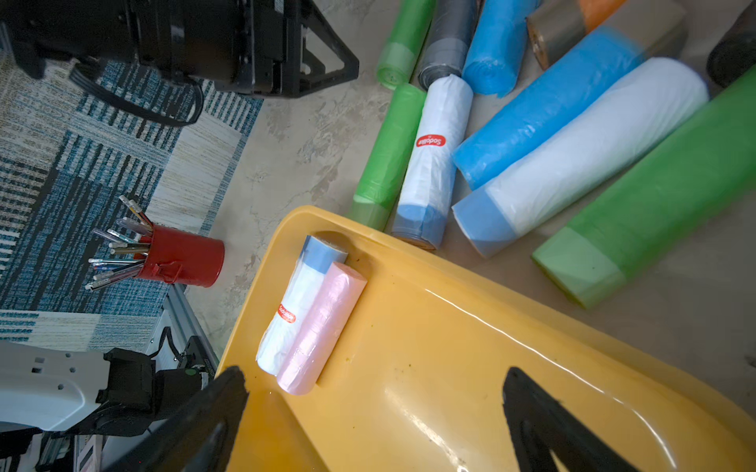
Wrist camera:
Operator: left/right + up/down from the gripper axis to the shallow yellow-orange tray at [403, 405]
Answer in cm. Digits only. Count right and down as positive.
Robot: [+2.5, +14.2]
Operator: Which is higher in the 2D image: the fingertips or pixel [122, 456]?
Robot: the fingertips
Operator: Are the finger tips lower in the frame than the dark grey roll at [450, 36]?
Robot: yes
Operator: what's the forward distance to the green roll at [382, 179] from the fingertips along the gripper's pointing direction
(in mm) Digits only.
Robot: 210
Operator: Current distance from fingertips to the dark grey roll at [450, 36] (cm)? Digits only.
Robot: 29.9
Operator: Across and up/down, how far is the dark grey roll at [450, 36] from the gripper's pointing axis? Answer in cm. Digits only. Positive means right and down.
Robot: [+7.5, -13.5]
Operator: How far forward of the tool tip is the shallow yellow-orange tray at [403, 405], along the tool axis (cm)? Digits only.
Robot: 8.3
